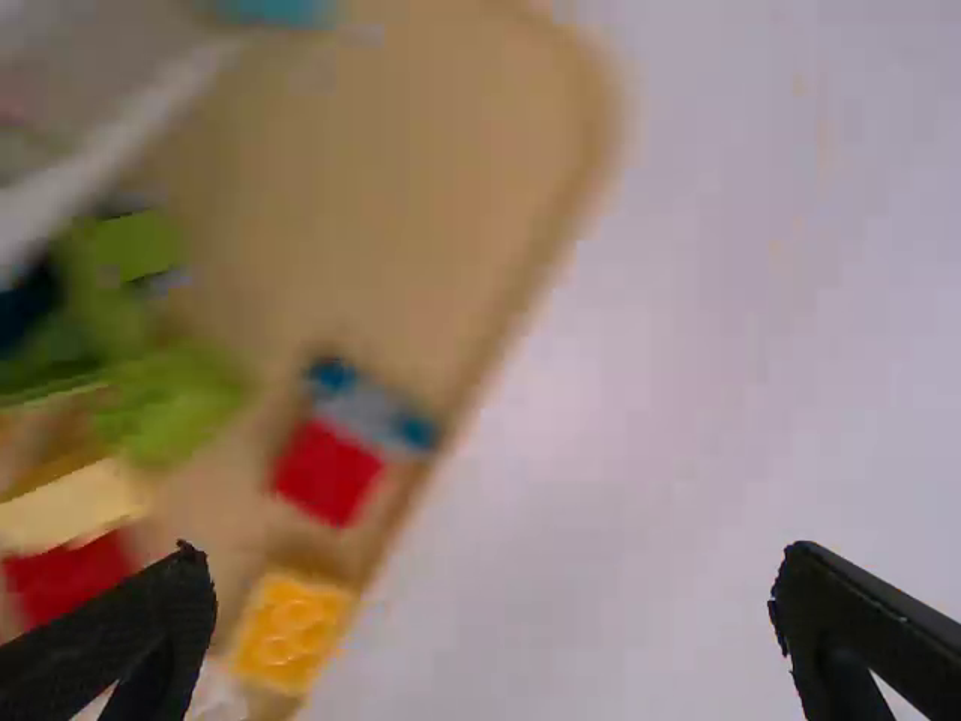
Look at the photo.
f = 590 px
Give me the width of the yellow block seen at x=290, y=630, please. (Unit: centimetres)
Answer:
4.0
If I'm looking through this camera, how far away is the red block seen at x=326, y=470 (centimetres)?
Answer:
21.0
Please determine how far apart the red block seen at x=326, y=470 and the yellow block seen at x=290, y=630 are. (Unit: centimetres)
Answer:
7.5
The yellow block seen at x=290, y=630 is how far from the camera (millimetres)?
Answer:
233
